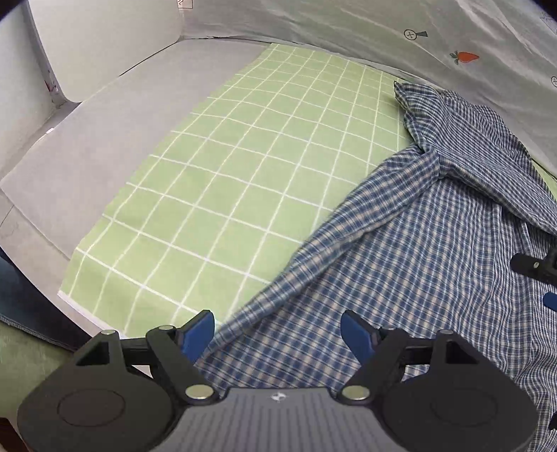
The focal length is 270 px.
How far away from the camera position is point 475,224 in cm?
27.3

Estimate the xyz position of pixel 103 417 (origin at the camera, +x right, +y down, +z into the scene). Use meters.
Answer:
(-0.041, 0.043, 0.039)

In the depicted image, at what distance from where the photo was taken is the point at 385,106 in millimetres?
397

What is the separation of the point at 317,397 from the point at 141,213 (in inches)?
9.57

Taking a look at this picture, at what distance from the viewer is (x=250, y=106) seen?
34.8 cm

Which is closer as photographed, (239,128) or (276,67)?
(239,128)

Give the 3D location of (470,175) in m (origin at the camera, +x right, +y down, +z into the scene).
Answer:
(0.251, -0.074, 0.279)

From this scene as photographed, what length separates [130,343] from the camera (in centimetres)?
8.2

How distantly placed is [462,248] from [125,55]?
2.239ft

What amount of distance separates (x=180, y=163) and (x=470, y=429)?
31.2 cm

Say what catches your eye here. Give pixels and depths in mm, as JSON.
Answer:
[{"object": "green cloth", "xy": [225, 179], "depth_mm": 271}, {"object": "shirt", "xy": [420, 271], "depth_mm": 227}, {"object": "grey mat", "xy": [100, 136], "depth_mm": 309}]

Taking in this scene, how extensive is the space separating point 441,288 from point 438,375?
195 millimetres

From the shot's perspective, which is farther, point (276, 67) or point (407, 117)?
point (276, 67)

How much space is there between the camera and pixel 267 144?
1.003ft

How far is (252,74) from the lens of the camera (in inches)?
16.22

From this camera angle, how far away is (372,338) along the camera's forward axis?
0.096 meters

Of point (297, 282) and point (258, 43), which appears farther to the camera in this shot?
point (258, 43)

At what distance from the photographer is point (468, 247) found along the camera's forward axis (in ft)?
0.816
